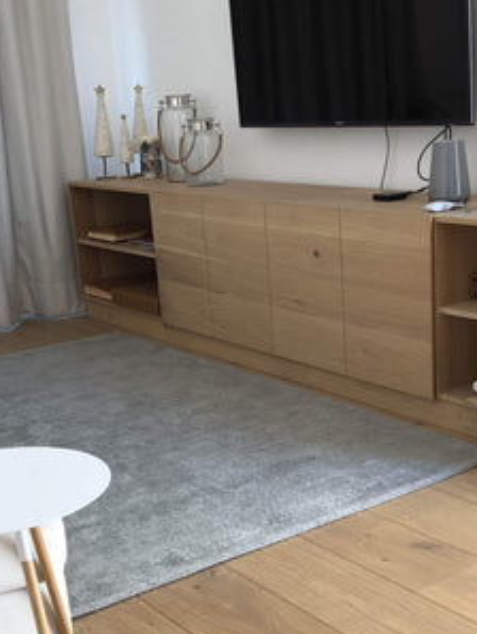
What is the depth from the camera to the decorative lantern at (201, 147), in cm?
416.8
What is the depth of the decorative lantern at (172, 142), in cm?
430.5
